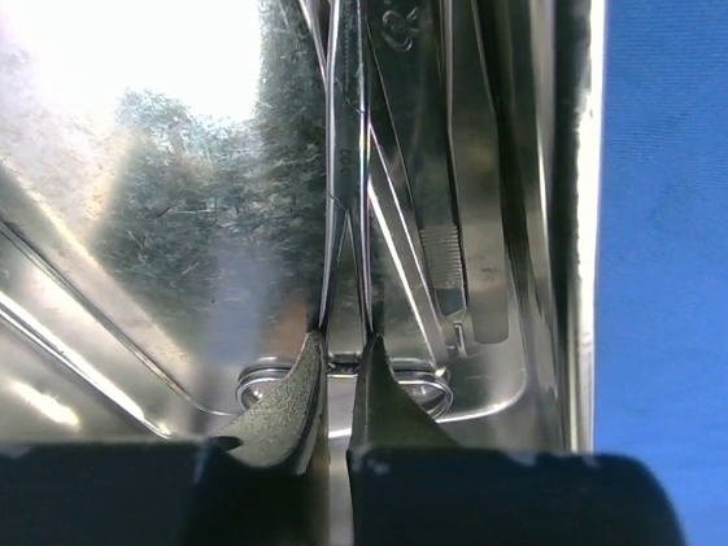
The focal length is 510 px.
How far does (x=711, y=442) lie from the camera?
0.656ft

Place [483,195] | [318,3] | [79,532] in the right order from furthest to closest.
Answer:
[483,195], [318,3], [79,532]

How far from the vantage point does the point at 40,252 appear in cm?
13.2

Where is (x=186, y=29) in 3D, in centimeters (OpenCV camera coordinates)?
(-3.2, -4.4, 9.3)

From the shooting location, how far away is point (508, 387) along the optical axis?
170 millimetres

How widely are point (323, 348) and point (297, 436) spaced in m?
0.057

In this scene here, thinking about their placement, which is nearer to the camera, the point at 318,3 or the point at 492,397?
the point at 318,3

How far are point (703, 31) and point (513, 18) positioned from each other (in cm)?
3.6

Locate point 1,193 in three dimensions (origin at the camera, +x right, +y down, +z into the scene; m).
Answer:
(-0.084, -0.018, 0.119)

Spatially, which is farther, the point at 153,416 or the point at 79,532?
the point at 153,416

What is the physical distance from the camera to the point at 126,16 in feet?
0.299

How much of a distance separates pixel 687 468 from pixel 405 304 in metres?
0.167

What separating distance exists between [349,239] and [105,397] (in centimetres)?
11.7

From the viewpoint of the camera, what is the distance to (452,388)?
0.171 metres

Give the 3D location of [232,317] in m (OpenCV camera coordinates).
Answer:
(-0.038, 0.013, 0.149)

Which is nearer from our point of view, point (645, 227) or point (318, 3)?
point (318, 3)

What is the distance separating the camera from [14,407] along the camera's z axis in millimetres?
167

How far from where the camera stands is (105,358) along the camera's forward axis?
16.5cm

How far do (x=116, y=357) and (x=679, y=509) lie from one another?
268 mm

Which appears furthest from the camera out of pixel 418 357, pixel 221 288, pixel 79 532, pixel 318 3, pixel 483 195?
pixel 418 357

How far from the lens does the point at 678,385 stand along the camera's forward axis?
6.73 inches

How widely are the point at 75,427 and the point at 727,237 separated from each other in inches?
8.39

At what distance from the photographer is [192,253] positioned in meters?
0.131
